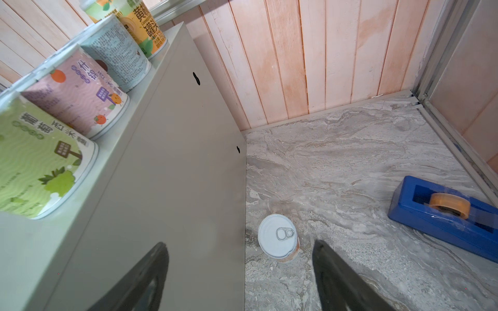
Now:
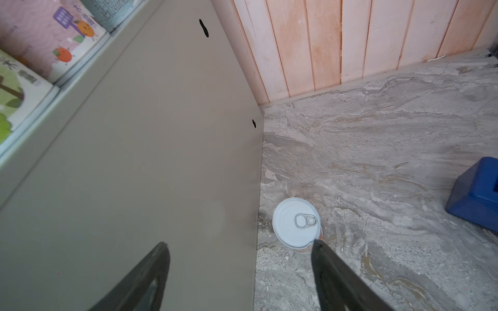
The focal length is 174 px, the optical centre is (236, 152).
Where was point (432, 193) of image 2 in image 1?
[379, 204]
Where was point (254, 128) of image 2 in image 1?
[238, 153]
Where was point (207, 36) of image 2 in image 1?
[199, 84]
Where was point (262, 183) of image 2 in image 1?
[247, 202]
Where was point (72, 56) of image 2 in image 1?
[106, 119]
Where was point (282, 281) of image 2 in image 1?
[268, 289]
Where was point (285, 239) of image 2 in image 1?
[269, 251]
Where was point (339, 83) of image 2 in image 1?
[307, 113]
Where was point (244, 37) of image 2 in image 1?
[228, 76]
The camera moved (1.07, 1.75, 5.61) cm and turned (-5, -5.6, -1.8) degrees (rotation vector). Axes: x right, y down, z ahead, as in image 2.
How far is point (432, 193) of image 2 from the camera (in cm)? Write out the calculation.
In image 1: (379, 204)
Lens distortion: small
With the camera's turn undone = (379, 204) rotated by (5, 5.6, 1.8) degrees = (404, 197)
Disparity in x = 404 - 432 = -28 px
Pixels from centre = 404 - 236 = 168 px
Depth = (focal length * move right - pixels from centre * move ahead) / disparity = (174 * 1.07 - 168 * 5.61) / (-28) = (186.18 - 942.48) / (-28) = -756.3 / (-28) = 27.0 cm
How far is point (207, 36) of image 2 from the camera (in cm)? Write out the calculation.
In image 1: (199, 84)
Lens distortion: small, but non-square pixels can throw off triangulation
Depth ≈ 27.6 cm
